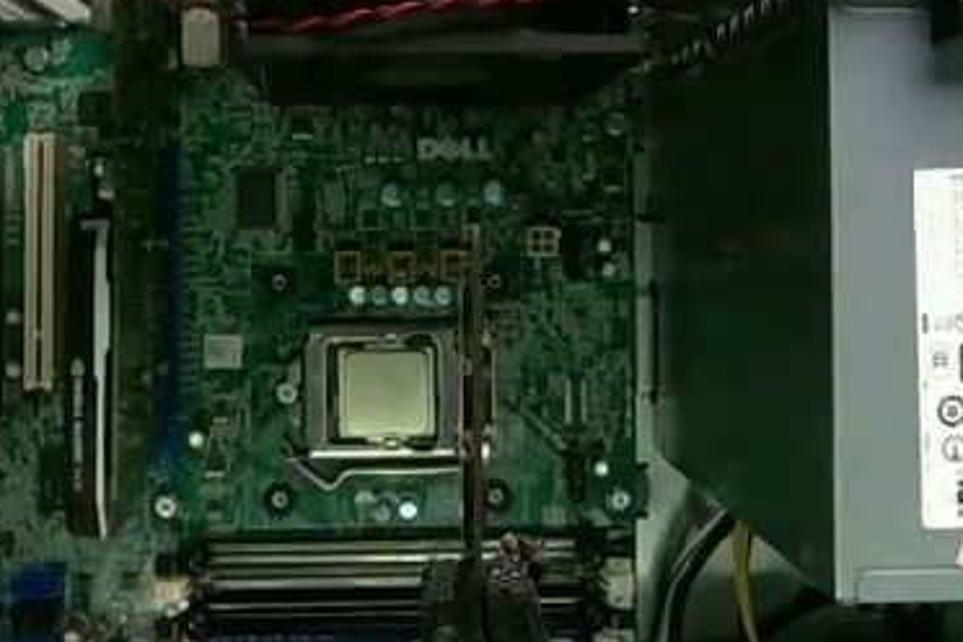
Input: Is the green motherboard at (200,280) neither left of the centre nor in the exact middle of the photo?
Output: No
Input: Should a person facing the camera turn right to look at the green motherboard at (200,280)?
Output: Yes
